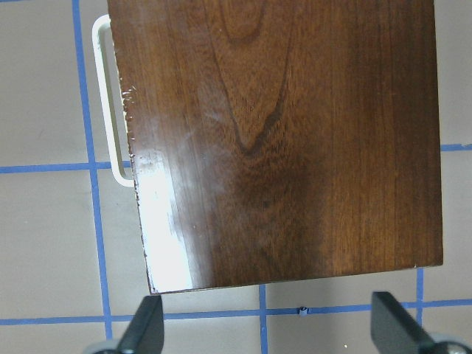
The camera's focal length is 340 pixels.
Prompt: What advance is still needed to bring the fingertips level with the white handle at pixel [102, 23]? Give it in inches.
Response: 7.4

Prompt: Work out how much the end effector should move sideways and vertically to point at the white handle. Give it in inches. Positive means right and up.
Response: (-5.7, 7.3)

